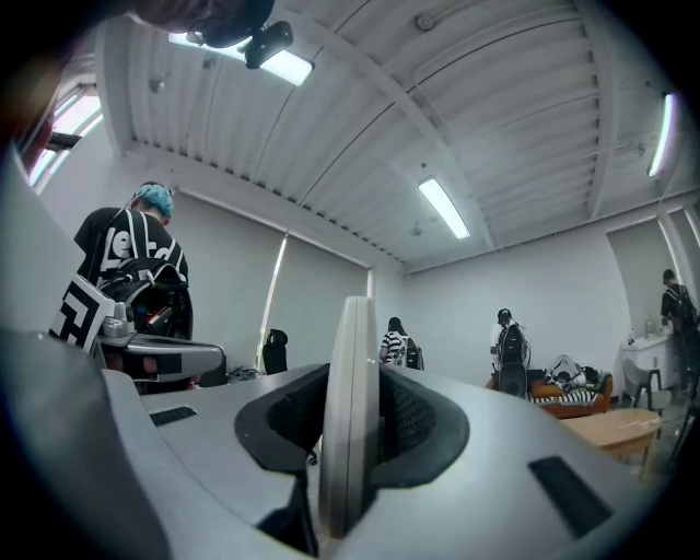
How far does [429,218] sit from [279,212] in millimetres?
2414

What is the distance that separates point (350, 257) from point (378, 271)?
746mm

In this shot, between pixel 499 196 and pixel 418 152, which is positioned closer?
pixel 418 152

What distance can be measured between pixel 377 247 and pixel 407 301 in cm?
153.6

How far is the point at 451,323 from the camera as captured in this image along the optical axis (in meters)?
3.060

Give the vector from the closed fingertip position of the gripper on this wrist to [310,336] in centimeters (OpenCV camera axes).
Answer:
(-71.8, 81.4, 250.7)

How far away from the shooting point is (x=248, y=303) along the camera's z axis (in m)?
2.131

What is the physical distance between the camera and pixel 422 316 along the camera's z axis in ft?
11.751

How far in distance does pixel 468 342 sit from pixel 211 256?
176.92 inches

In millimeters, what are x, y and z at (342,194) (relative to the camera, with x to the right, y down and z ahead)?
(-162, -1299, 2226)

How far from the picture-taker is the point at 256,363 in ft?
6.675

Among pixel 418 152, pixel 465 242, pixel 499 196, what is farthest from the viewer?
pixel 465 242

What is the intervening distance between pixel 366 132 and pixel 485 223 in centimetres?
209.5

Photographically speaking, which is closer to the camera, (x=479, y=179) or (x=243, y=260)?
(x=479, y=179)

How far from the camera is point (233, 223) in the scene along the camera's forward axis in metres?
2.104

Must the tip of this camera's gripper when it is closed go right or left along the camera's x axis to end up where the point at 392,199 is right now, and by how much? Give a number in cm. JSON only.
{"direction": "right", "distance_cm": 56.1}

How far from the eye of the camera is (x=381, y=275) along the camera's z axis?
360.4cm

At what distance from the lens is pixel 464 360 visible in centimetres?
265.5

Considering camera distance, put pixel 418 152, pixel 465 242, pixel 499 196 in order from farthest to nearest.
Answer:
pixel 465 242, pixel 499 196, pixel 418 152

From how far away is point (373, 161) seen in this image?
66.59 inches

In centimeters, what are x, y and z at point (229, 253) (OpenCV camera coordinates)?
(-179.6, -44.0, 203.7)

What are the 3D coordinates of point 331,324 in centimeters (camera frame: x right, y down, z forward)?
(-39.6, 72.7, 290.3)

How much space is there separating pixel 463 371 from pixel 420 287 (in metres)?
2.053

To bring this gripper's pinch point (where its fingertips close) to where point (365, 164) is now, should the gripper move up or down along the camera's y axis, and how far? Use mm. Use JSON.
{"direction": "up", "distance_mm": 1487}

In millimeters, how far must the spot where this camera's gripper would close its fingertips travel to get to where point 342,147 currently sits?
2141

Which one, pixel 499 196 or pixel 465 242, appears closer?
pixel 499 196

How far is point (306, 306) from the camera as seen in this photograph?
2674mm
